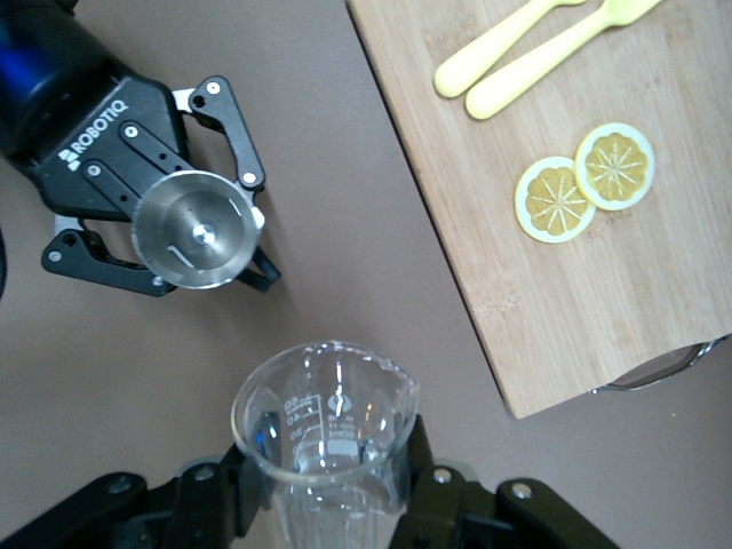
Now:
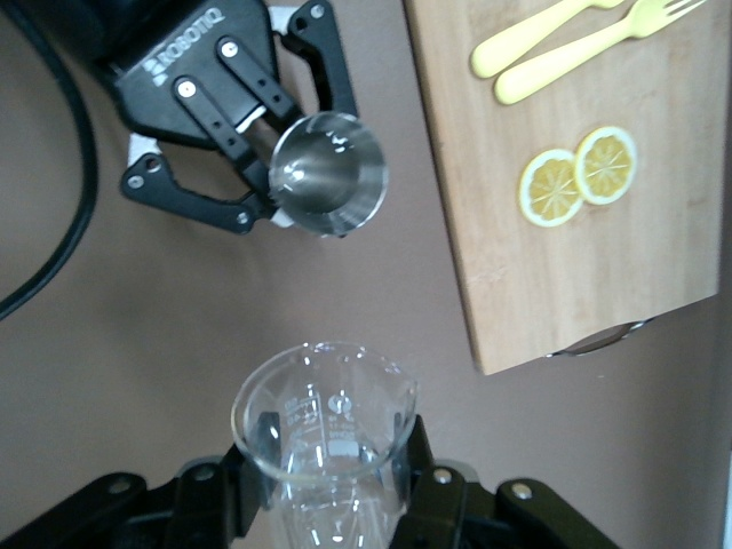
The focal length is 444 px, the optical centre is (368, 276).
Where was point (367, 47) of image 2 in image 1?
[332, 90]
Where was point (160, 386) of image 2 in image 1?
[174, 446]
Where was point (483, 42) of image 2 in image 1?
[443, 63]
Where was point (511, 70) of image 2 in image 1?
[480, 84]
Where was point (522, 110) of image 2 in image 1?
[501, 123]
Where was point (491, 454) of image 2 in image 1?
hidden
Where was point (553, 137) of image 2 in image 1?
[543, 145]
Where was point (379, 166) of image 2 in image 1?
moved
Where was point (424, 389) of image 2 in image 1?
[451, 439]
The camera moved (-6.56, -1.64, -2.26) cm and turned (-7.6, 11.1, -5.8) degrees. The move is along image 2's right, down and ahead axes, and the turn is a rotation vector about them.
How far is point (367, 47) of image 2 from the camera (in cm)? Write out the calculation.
In image 1: (332, 90)
Lens distortion: small
Corrected for the turn = (332, 90) rotated by (7.6, -11.1, 5.8) degrees = (262, 1)
Disparity in x = 262 - 367 = -105 px
Pixels from centre = 262 - 368 = -106 px
Depth = (focal length * move right - pixels from centre * move ahead) / disparity = (444 * (-6.56) - (-106) * (-2.26)) / (-105) = (-2912.64 - 239.56) / (-105) = -3152.2 / (-105) = 30.0 cm
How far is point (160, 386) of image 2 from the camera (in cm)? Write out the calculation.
In image 1: (174, 446)
Lens distortion: small
Corrected for the turn = (174, 446) rotated by (7.6, -11.1, 5.8) degrees = (56, 370)
Disparity in x = 56 - 160 = -104 px
Pixels from centre = 56 - 368 = -312 px
Depth = (focal length * move right - pixels from centre * move ahead) / disparity = (444 * (-6.56) - (-312) * (-2.26)) / (-104) = (-2912.64 - 705.12) / (-104) = -3617.76 / (-104) = 34.8 cm
